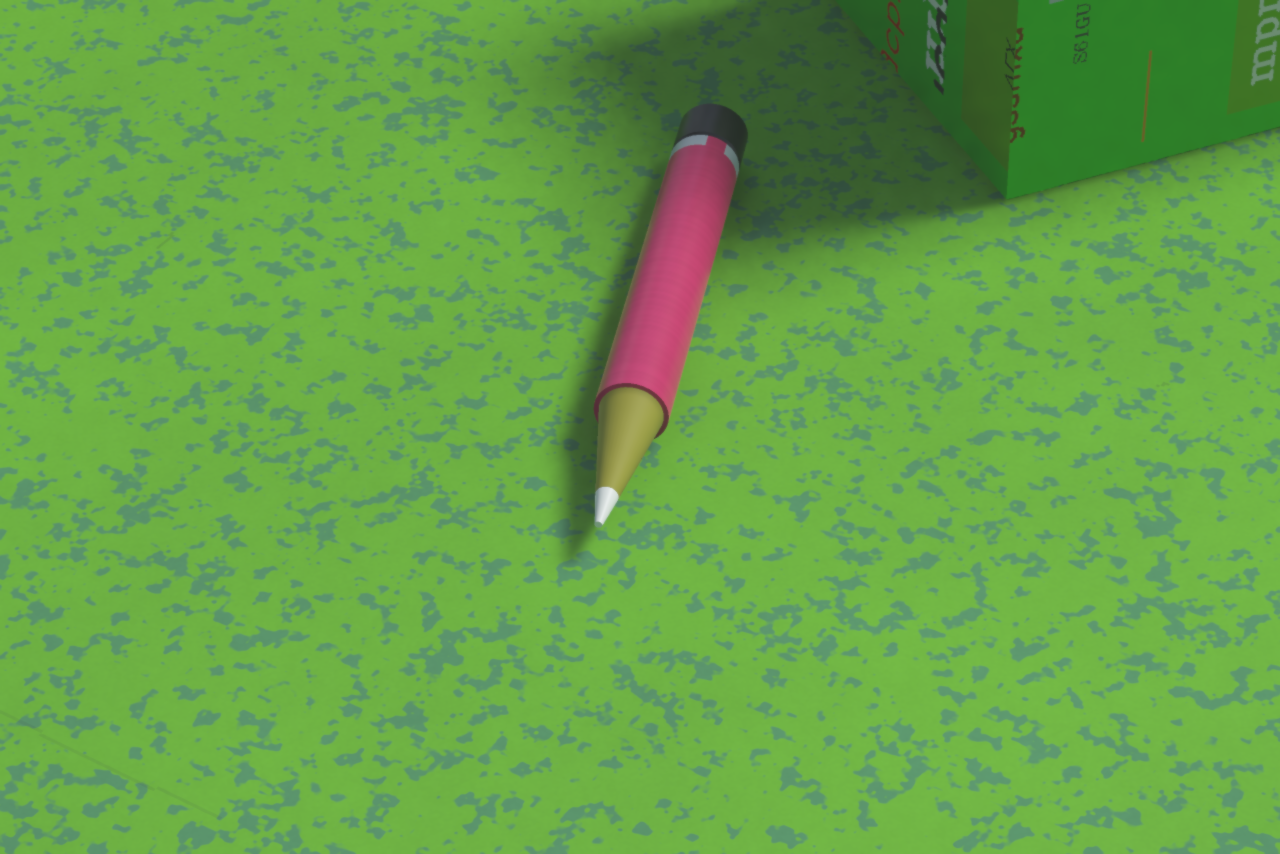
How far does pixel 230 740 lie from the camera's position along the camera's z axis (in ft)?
1.665

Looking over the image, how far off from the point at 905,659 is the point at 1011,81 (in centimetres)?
11.3

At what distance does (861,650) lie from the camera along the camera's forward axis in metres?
0.520

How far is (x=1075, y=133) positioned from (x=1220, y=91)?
27mm

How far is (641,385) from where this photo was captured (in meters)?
0.548

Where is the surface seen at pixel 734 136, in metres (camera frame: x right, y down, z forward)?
(0.015, -0.047, 0.601)

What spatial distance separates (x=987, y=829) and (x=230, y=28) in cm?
22.8

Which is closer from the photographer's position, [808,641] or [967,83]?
[808,641]

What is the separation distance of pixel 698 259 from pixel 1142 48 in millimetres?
81

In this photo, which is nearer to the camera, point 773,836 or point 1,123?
point 773,836

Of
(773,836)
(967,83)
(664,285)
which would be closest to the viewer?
(773,836)

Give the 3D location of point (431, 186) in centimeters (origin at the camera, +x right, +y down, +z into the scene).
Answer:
(-3.4, -3.9, 60.7)

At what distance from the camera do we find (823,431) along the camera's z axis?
557 mm

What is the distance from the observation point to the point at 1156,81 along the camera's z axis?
59.9cm

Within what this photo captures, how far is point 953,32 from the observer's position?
0.603 meters

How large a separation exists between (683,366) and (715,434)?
1.2 cm

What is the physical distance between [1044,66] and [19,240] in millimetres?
166

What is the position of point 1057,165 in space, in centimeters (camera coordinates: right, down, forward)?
(6.7, -4.2, 60.1)

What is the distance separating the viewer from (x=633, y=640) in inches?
20.55

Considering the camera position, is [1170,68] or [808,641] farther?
[1170,68]

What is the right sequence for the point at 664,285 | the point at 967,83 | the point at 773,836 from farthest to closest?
the point at 967,83
the point at 664,285
the point at 773,836

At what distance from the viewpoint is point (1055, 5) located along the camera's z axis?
58.1 centimetres

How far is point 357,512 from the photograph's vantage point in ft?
1.785
